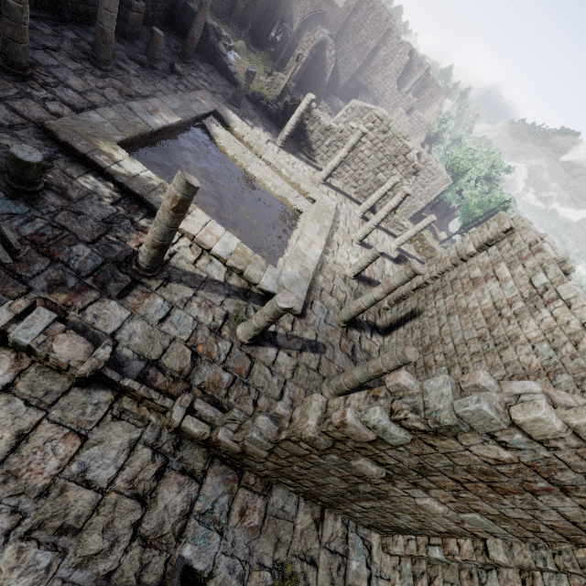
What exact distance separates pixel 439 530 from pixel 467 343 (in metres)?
5.69

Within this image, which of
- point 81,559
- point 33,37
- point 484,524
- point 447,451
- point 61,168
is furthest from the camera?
point 33,37

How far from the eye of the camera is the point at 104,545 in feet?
16.3

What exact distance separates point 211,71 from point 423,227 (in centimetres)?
1680

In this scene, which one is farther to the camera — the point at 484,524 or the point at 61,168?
the point at 61,168

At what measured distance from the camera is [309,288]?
12.3 m

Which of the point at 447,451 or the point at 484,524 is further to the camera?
the point at 484,524

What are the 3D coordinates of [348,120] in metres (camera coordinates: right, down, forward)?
(5.54, -17.26, 29.30)

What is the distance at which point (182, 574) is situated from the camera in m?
5.38

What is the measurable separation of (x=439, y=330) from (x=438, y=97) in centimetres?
5407

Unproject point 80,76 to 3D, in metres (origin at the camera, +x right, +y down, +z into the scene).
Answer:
(-7.77, -7.90, 10.70)

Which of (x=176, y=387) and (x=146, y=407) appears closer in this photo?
(x=146, y=407)

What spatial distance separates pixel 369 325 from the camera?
13.8m

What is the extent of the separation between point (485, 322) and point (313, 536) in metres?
8.31

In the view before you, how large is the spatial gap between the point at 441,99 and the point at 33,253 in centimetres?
5811

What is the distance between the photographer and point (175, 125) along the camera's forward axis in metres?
12.4

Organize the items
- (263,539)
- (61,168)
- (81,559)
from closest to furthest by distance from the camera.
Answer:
(81,559), (263,539), (61,168)

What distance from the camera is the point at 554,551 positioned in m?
5.38

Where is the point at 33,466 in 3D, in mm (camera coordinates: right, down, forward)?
(-4388, 2933, 4953)

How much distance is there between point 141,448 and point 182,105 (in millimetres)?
13796

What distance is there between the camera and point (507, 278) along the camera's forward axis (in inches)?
407

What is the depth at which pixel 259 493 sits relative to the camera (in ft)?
22.6

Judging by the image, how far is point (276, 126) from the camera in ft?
65.3
